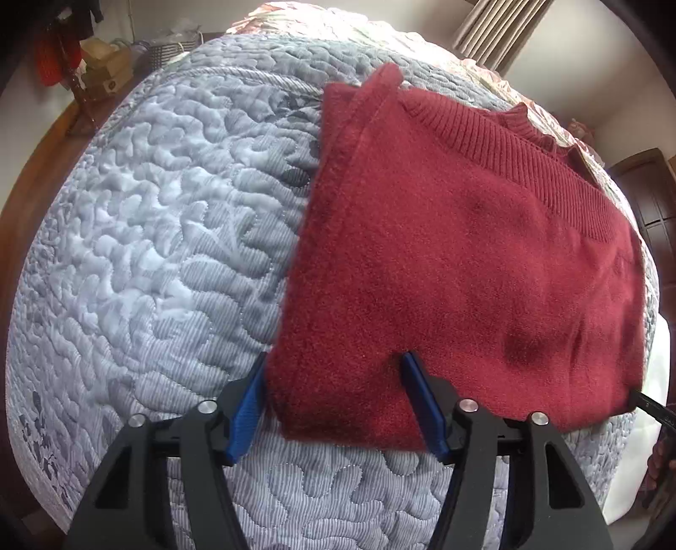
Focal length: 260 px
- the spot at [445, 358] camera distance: 13 cm
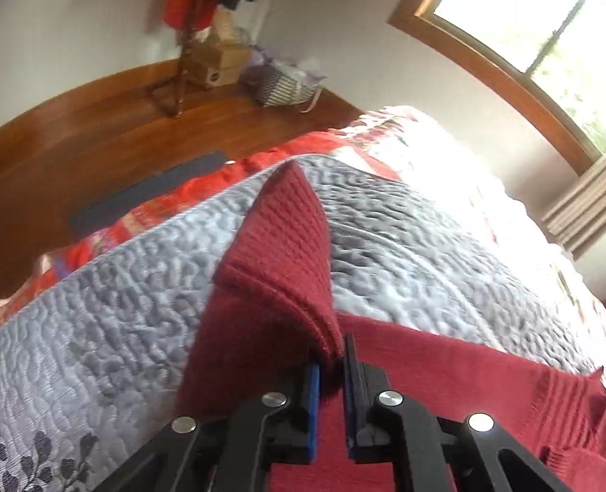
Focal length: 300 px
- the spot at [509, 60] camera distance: 111 cm
